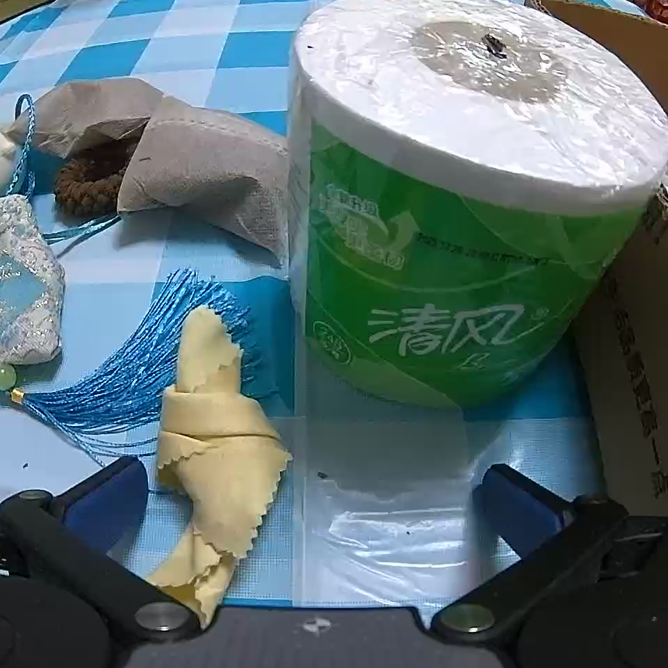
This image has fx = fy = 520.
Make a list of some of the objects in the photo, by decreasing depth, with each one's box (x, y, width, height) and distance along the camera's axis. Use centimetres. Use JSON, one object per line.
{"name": "gray fabric pouch", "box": [7, 77, 158, 81], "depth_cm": 19.9}
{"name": "gray fabric pouch", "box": [117, 96, 171, 167], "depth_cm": 18.2}

